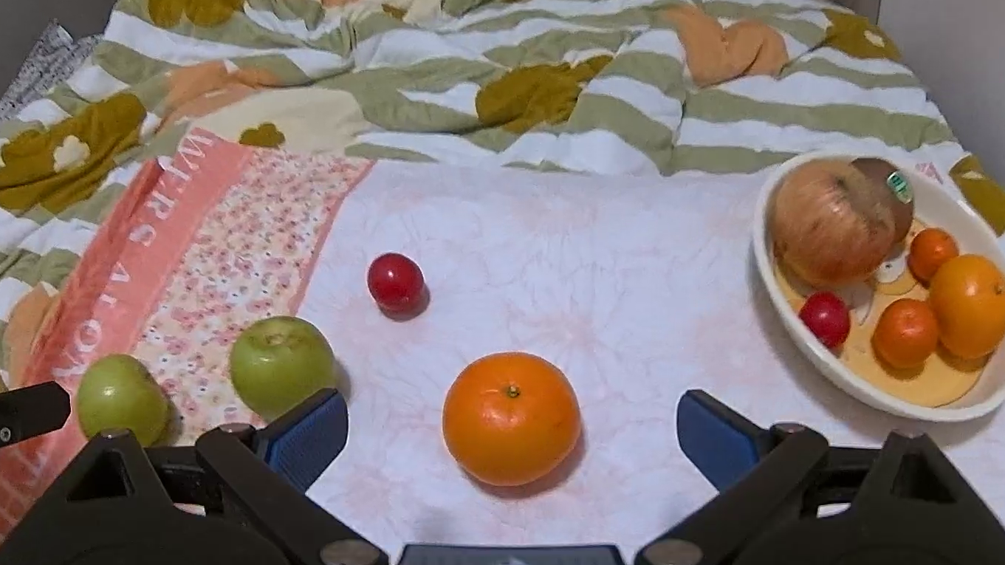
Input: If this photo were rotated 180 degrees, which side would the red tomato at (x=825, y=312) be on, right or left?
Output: Left
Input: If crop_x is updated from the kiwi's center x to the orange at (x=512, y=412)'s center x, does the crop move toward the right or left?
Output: Left
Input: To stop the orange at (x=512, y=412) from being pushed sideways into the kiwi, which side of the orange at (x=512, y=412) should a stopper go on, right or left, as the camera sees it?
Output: Right
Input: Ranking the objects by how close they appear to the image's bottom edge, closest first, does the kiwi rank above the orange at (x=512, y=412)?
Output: No
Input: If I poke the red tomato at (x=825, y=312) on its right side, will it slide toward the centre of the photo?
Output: Yes
